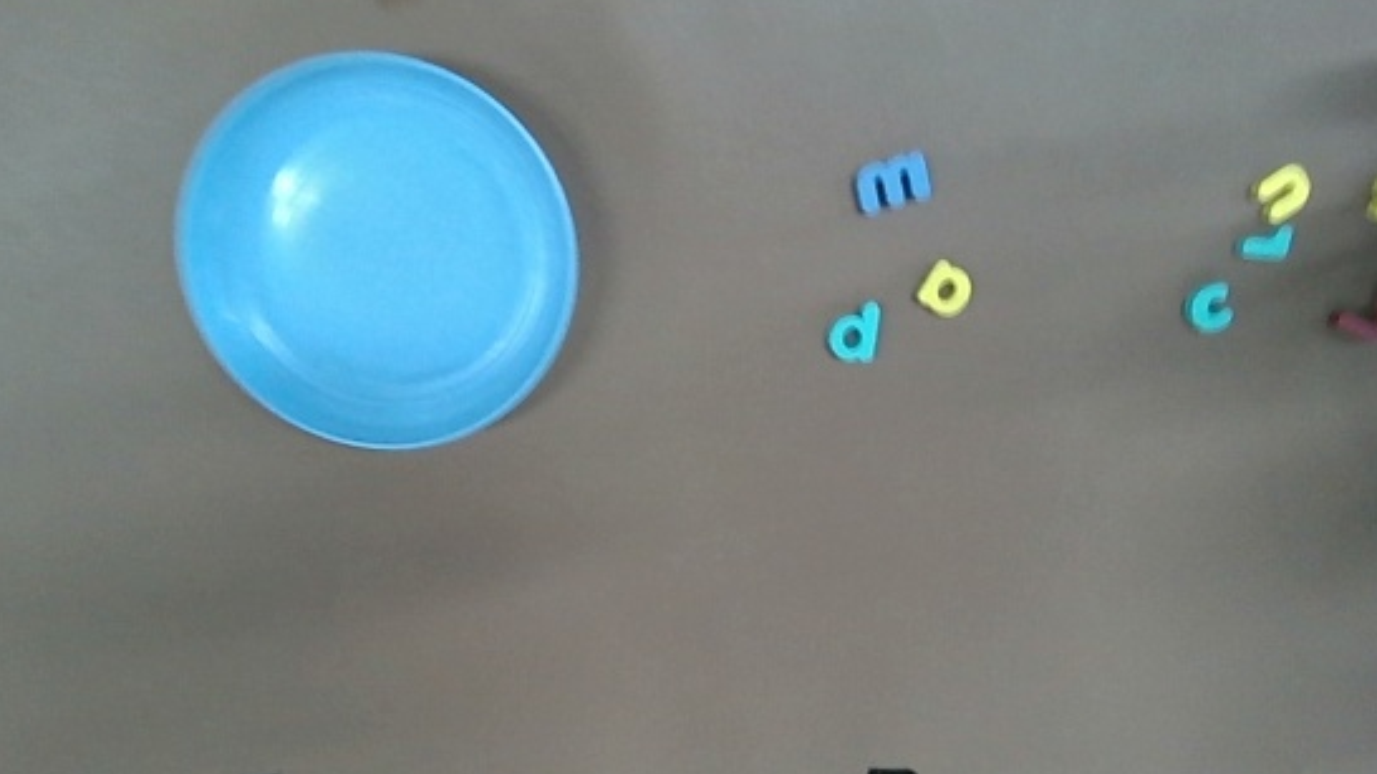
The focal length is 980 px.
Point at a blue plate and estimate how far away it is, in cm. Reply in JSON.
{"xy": [379, 258], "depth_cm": 50.4}
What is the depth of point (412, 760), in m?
0.595
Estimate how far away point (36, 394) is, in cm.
52.4
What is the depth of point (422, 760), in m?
0.595
